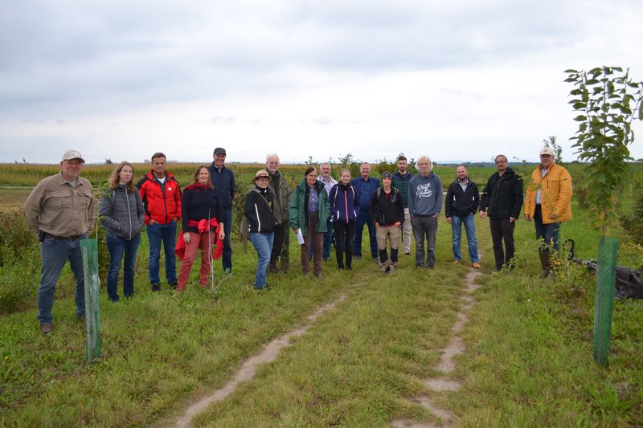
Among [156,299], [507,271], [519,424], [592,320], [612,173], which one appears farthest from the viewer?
[507,271]

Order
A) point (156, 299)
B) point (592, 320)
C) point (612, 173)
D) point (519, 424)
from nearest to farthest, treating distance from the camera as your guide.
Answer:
point (519, 424), point (612, 173), point (592, 320), point (156, 299)

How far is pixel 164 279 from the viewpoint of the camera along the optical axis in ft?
26.6

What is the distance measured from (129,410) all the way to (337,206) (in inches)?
221

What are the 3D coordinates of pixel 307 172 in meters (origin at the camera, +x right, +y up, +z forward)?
(-0.27, 0.79, 8.07)

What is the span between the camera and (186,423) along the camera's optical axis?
11.9ft

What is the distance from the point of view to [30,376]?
427 cm

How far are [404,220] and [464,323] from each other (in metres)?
4.29

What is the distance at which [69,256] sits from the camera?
5418mm

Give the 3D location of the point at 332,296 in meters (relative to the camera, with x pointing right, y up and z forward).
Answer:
(0.18, -1.39, 7.12)

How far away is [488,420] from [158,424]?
273 centimetres

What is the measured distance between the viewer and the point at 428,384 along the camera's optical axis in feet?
13.4

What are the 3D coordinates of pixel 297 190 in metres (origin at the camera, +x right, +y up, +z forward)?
(-0.44, 0.44, 7.96)

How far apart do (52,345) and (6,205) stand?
554 inches

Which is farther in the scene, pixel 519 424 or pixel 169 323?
pixel 169 323

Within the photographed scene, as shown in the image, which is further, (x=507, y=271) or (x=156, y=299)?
(x=507, y=271)

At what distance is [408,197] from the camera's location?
8797mm

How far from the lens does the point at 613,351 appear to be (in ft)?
14.8

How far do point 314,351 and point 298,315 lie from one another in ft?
4.77

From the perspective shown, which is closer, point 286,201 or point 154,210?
point 154,210

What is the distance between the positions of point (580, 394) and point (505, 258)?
4748 millimetres

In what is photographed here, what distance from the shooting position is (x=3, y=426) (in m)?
3.43

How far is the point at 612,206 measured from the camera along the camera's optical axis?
12.9 feet
